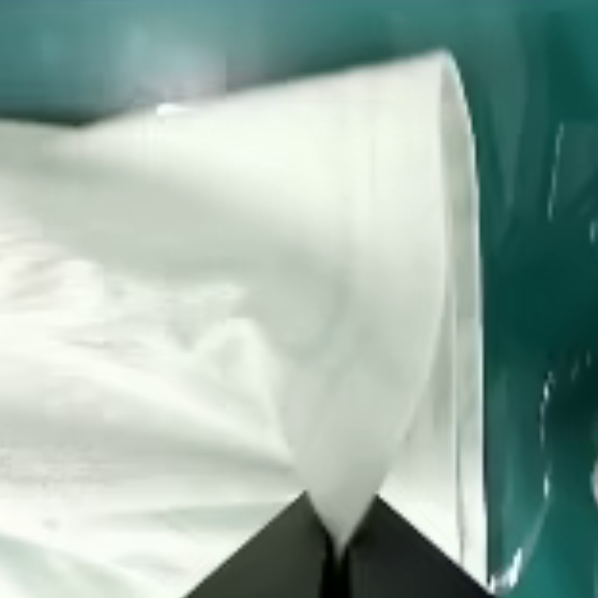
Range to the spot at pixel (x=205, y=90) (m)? 0.228 m
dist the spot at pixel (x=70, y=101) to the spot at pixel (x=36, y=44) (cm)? 1.7 cm
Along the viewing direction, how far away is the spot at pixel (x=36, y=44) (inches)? 9.3 in
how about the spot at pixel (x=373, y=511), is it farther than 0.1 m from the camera Yes
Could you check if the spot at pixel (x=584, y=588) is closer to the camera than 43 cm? Yes
